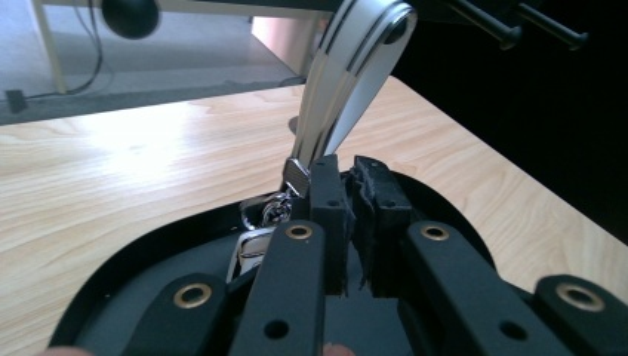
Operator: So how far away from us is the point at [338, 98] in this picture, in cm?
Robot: 11.1 centimeters
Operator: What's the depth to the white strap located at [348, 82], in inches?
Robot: 4.2 inches
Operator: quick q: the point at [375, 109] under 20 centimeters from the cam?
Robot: no
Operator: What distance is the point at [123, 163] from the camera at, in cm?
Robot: 26.0 centimeters
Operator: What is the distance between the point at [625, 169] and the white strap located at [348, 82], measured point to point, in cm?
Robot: 118.7 centimeters
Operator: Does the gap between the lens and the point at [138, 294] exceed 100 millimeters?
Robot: yes
